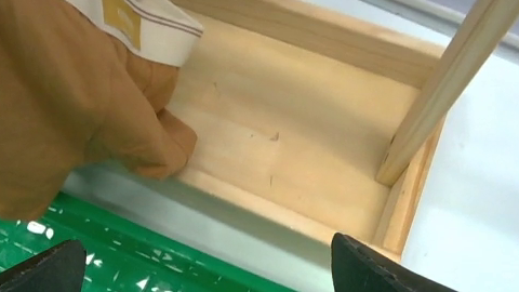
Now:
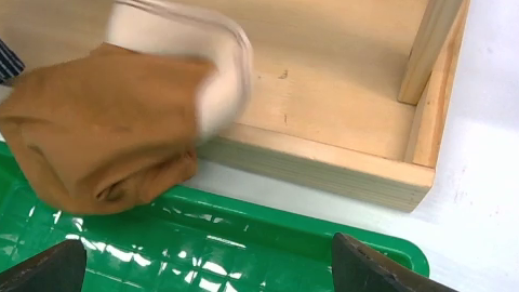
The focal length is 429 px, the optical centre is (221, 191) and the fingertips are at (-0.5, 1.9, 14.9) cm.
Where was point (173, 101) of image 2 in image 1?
[169, 140]
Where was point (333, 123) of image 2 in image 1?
[313, 191]
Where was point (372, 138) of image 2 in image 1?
[347, 212]
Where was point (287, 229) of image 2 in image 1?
out of view
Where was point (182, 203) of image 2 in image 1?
[162, 252]
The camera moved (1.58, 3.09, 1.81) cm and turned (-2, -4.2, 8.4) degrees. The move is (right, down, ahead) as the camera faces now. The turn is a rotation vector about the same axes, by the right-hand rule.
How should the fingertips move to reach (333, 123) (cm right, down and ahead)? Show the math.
In image 1: (313, 191)
Lens distortion: small
Without the rotation = (313, 191) rotated by (2, 4.2, -8.4) degrees = (344, 160)
Shift in y = 160 - 123 = 37 px
Pixels from centre = 160 - 191 = -31 px
Depth = (focal length · move down - pixels from centre · move ahead) / shift = (429 · 3.09 - (-31) · 1.81) / 37 = (1325.61 - (-56.11)) / 37 = 1381.72 / 37 = 37.3 cm
Right of the camera = (x - centre x) · depth / focal length = (333 - 221) · 37.3 / 429 = 9.7 cm
Down from the camera = (y - centre y) · depth / focal length = (123 - 191) · 37.3 / 429 = -5.9 cm
Offset = (right, down, depth) - fingertips = (9.7, -5.9, 37.3) - (-0.5, 1.9, 14.9) = (10.2, -7.8, 22.4) cm
If I closed now, would that point be between the fingertips? no
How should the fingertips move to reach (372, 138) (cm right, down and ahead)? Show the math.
In image 1: (347, 212)
Lens distortion: small
Without the rotation = (347, 212) rotated by (2, 4.2, -8.4) degrees = (382, 176)
Shift in y = 176 - 138 = 38 px
Pixels from centre = 176 - 191 = -15 px
Depth = (focal length · move down - pixels from centre · move ahead) / shift = (429 · 3.09 - (-15) · 1.81) / 38 = (1325.61 - (-27.15)) / 38 = 1352.76 / 38 = 35.6 cm
Right of the camera = (x - centre x) · depth / focal length = (372 - 221) · 35.6 / 429 = 12.5 cm
Down from the camera = (y - centre y) · depth / focal length = (138 - 191) · 35.6 / 429 = -4.4 cm
Offset = (right, down, depth) - fingertips = (12.5, -4.4, 35.6) - (-0.5, 1.9, 14.9) = (13.0, -6.3, 20.7) cm
If I closed now, would that point be between the fingertips? no
